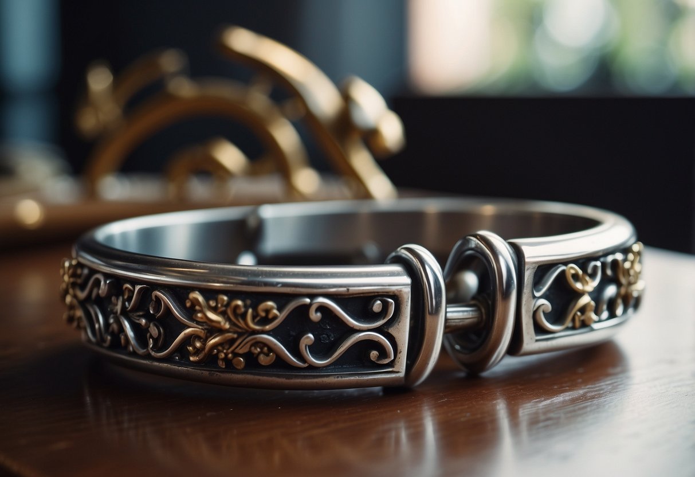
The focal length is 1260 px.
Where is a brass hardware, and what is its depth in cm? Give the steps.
Pixel: (251, 107)
Endpoints: (81, 104), (401, 135)
Apparent size = √((401 − 81)² + (135 − 104)²) = 321 px
Physical size ≈ 6.8 cm
Depth = focal length × physical size / apparent size = 1260 × 6.8 / 321 = 26.7 cm
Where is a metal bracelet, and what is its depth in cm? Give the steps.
Pixel: (349, 290)
Endpoints: (65, 302), (636, 273)
Apparent size = √((636 − 65)² + (302 − 273)²) = 572 px
Physical size ≈ 6.3 cm
Depth = focal length × physical size / apparent size = 1260 × 6.3 / 572 = 13.9 cm
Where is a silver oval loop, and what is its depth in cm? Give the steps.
Pixel: (499, 303)
Endpoints: (482, 371), (489, 232)
Apparent size = √((489 − 482)² + (371 − 232)²) = 139 px
Physical size ≈ 1.5 cm
Depth = focal length × physical size / apparent size = 1260 × 1.5 / 139 = 13.6 cm
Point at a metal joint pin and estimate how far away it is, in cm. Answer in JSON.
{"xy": [463, 317], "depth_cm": 13.7}
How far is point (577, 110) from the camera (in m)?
0.38
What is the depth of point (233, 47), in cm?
25.5
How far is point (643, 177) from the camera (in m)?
0.35
